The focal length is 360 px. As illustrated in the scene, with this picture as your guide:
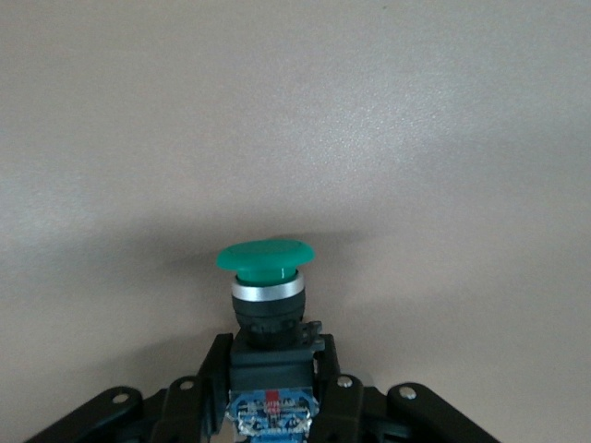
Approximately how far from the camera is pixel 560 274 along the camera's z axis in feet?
0.560

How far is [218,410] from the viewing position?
127 mm

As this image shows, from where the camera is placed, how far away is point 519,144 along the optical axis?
0.540 feet

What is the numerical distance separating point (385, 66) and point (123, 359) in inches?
7.30

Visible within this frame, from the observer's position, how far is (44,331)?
17.1 cm

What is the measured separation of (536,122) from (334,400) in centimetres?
15.2

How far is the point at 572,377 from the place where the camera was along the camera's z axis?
0.577 feet

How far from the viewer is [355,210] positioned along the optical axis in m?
0.167

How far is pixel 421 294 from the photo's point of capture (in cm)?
17.1

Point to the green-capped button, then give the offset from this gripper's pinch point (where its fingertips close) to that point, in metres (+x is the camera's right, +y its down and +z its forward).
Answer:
[266, 277], offset (-0.001, -0.039, -0.028)

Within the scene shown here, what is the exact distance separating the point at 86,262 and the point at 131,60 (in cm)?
9.6

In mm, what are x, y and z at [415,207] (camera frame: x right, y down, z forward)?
(55, -7, 167)

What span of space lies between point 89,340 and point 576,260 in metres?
0.238

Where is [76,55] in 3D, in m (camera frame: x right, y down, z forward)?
(-0.099, -0.075, 0.158)

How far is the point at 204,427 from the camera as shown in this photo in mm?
110
